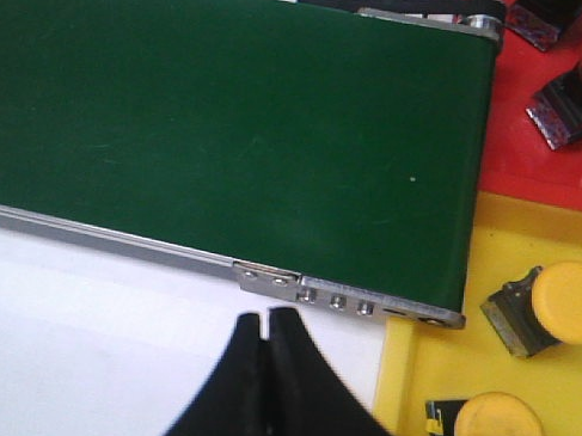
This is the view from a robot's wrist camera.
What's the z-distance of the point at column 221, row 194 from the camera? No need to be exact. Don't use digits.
Thirty centimetres.
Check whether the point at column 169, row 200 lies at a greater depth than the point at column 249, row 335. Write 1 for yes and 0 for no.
1
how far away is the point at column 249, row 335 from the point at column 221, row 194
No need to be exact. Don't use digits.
Twenty centimetres.
